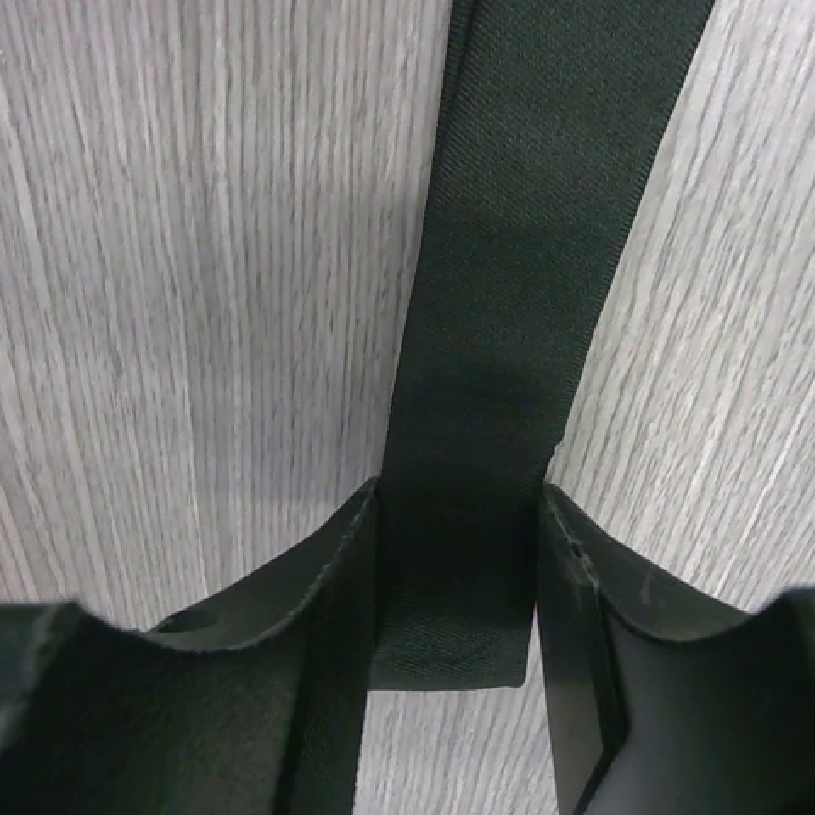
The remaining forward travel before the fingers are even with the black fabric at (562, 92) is 1.0 in.
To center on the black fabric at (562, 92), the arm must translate right.
